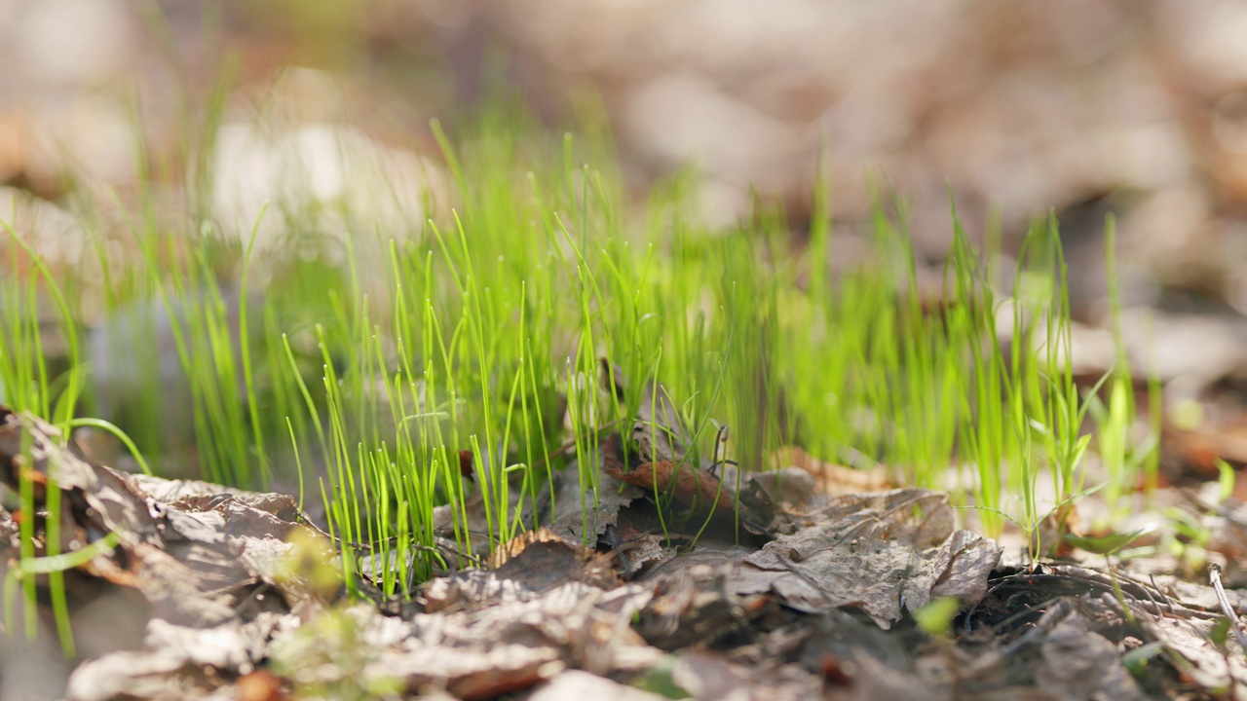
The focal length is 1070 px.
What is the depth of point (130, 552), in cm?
18.7
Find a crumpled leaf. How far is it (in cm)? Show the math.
Position in the image: (880, 557)
Edges: (744, 562), (999, 549)
Span in pixels = √((999 - 744)² + (562 - 549)²) = 255 px
Real span ≈ 5.0 cm
Distance = focal length × real span / span in pixels = 1070 × 5.0 / 255 = 21.0 cm
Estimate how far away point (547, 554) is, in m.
0.206
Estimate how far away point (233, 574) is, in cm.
19.4
